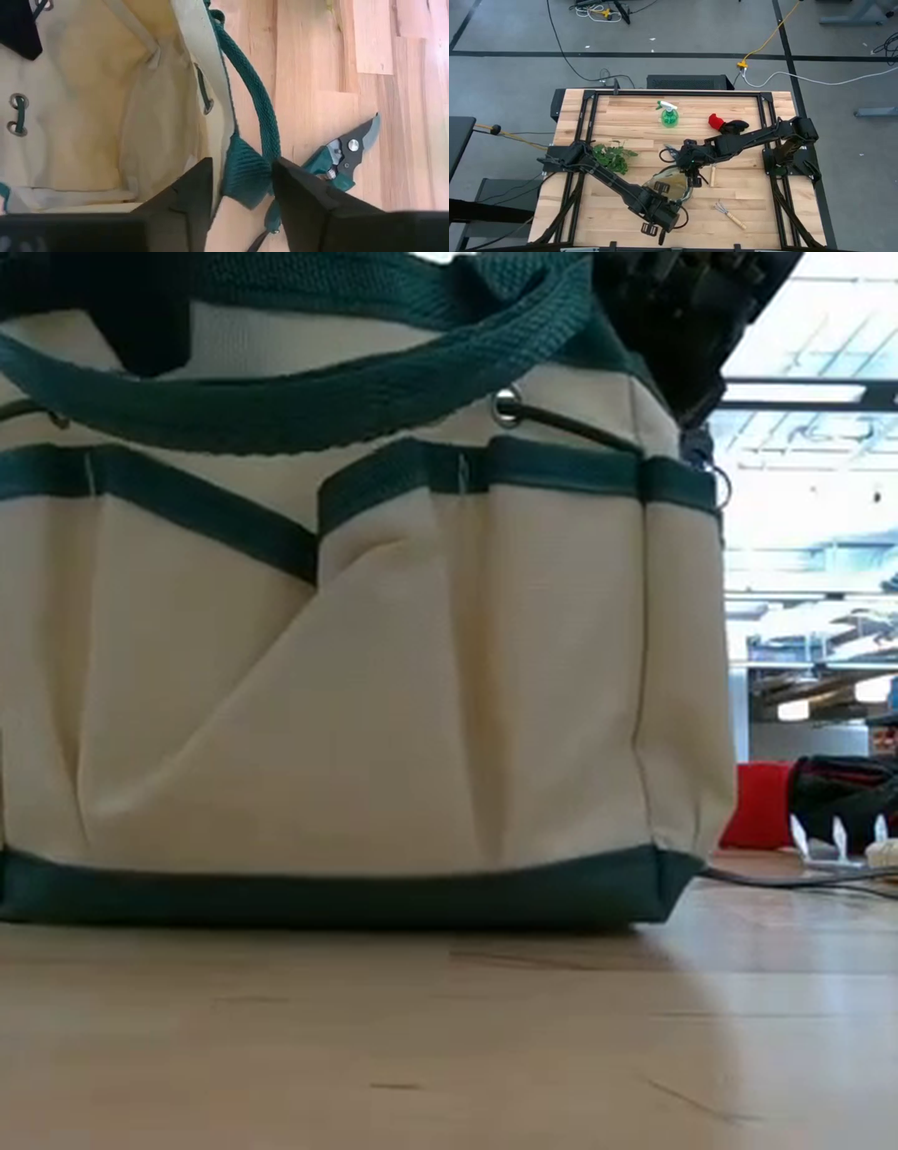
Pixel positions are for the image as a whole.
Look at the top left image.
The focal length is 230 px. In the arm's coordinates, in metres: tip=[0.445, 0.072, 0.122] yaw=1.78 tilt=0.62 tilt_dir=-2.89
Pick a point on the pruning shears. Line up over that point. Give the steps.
Pruning shears: pixel (342, 161)
Where the gripper would land: (244, 165)
Gap right in the picture ~ 0.106 m
Gap up in the picture ~ 0.016 m
Picture right, in the arm's axes = (cos(yaw), sin(yaw)) = (cos(1.78), sin(1.78)) = (-0.208, 0.978)
Picture up, in the arm's axes = (-sin(yaw), cos(yaw)) = (-0.978, -0.208)
Move = gap right * picture right + gap up * picture up = 0.106 * (-0.208, 0.978) + 0.016 * (-0.978, -0.208) = (-0.038, 0.100) m
Target = tip + move = (0.445, 0.072) + (-0.038, 0.100) = (0.407, 0.172) m
Distance to move = sqrt((-0.038)**2 + 0.100**2) = 0.107 m
Already lined up (within 0.02 m)? 0.107 >= 0.02, so no
